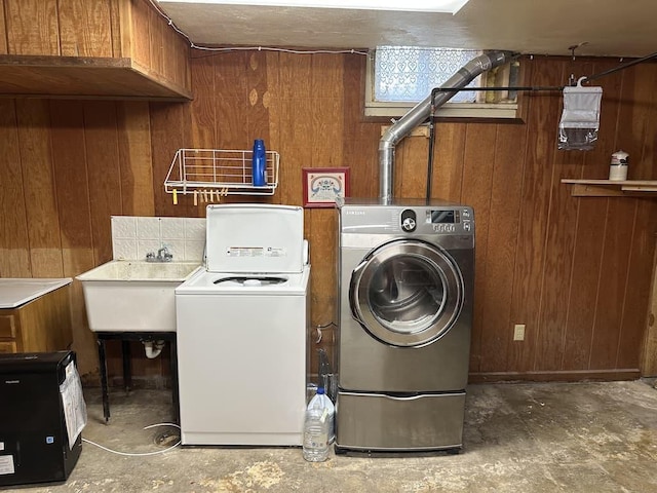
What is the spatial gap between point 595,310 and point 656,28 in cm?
168

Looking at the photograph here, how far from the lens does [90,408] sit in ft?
8.66

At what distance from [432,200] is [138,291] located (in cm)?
157

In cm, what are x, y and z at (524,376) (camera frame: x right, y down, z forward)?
(129, 85, 305)

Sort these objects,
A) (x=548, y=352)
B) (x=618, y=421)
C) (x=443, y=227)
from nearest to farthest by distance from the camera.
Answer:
(x=443, y=227), (x=618, y=421), (x=548, y=352)

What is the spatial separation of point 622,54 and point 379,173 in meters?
1.59

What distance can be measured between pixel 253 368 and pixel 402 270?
85cm

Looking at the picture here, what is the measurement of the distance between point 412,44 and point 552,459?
7.39ft

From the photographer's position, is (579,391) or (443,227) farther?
(579,391)

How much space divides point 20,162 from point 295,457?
2224mm

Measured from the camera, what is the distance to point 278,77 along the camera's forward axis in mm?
2652

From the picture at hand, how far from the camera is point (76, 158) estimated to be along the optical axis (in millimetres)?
2660

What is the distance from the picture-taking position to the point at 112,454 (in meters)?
2.22

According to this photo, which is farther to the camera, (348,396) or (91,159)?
(91,159)

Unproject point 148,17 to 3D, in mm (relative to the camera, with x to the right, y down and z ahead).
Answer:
(-760, -963, 1952)

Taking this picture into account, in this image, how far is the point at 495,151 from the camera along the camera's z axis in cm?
280

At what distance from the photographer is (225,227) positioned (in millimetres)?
2598

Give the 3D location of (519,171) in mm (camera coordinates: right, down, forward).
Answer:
(1171, -462, 2832)

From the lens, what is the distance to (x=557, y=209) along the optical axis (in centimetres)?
289

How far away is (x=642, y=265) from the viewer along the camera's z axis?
300 cm

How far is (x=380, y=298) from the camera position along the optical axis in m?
2.25

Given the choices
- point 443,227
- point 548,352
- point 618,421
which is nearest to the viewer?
point 443,227

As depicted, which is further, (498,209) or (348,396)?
(498,209)
